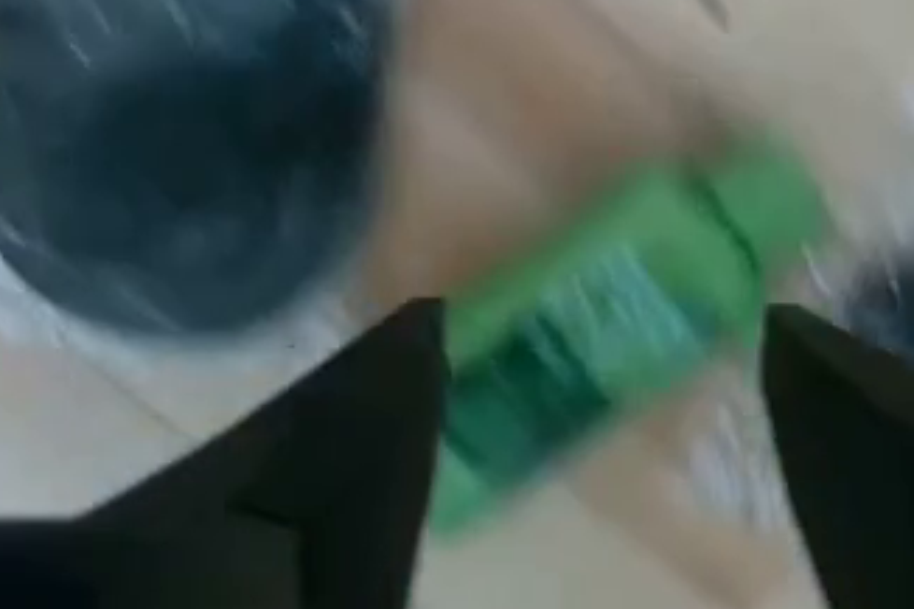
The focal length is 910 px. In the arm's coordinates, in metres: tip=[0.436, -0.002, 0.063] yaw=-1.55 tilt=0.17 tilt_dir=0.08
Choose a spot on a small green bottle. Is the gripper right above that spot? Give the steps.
Small green bottle: pixel (595, 321)
Where the gripper would land: (583, 241)
Gap right in the image ≈ 0.002 m
Gap up in the image ≈ -0.013 m
Image right, in the arm's axes = (cos(yaw), sin(yaw)) = (cos(-1.55), sin(-1.55)) = (0.021, -1.000)
Image up, in the arm's axes = (-sin(yaw), cos(yaw)) = (1.000, 0.021)
Move = gap right · image right + gap up · image up = 0.002 · (0.021, -1.000) + (-0.013) · (1.000, 0.021) = (-0.013, -0.002) m
Target = tip + move = (0.436, -0.002) + (-0.013, -0.002) = (0.423, -0.004) m
Length of the move = √((-0.013)² + (-0.002)²) = 0.013 m
Lined up (within 0.02 m)? 0.013 < 0.02, so yes
